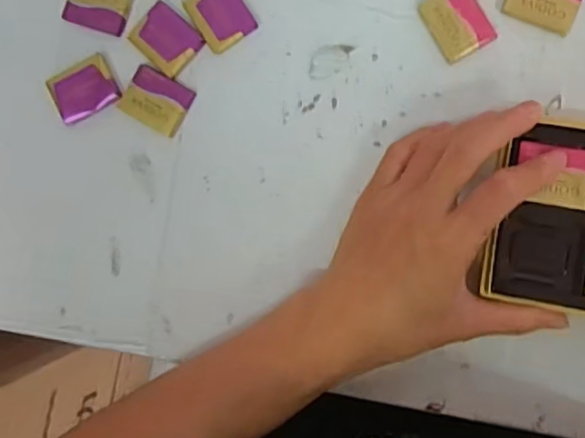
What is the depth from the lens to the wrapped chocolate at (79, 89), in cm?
37.0
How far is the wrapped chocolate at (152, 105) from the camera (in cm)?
36.6
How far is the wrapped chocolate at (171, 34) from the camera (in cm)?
36.8
